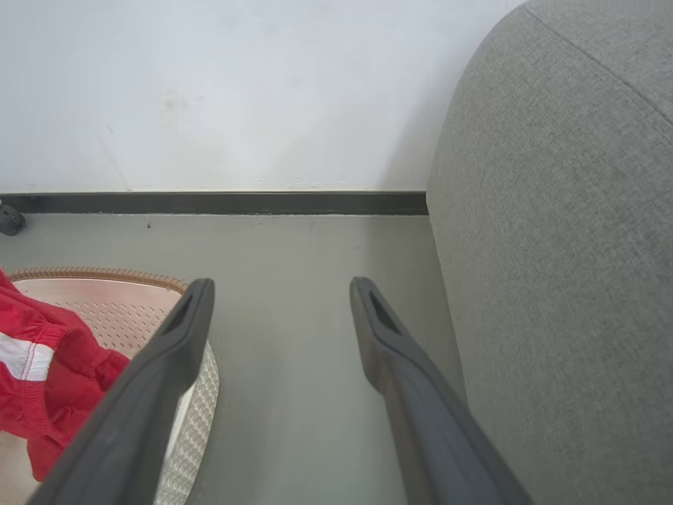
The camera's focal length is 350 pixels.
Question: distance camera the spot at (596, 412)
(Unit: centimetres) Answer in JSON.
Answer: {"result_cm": 14.3}

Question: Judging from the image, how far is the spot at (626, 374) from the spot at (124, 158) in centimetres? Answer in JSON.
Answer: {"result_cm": 66.2}

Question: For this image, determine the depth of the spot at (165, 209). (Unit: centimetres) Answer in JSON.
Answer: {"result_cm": 62.2}

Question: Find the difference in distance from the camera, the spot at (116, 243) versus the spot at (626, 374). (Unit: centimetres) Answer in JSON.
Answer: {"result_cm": 45.0}

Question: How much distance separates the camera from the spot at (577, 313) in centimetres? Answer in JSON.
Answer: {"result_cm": 16.4}

